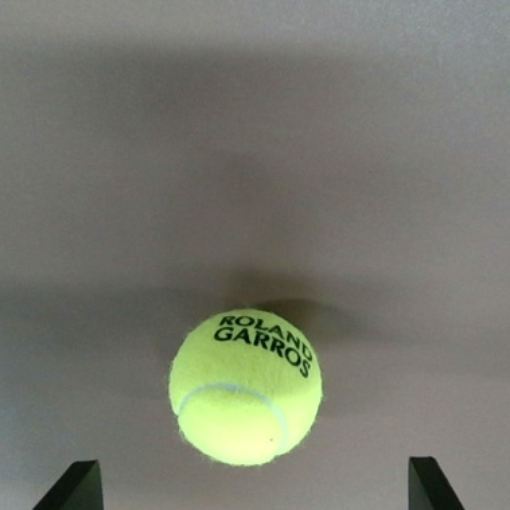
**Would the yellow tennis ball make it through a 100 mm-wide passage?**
Yes.

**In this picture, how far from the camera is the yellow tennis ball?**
Around 203 mm.

